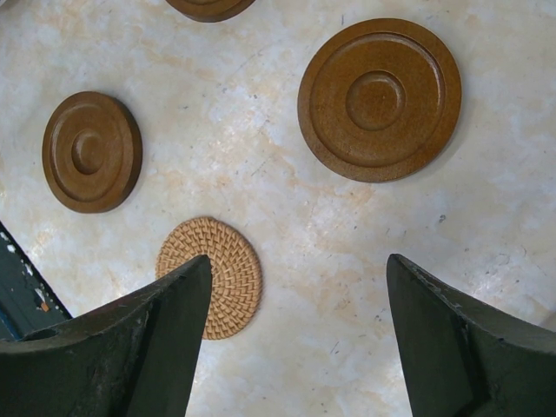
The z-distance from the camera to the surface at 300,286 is 0.284 m.
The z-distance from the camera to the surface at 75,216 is 0.372 m.
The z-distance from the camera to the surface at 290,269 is 0.287 m.
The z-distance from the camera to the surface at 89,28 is 0.359 m.
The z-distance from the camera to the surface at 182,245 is 0.319 m.
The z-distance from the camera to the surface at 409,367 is 0.115 m.
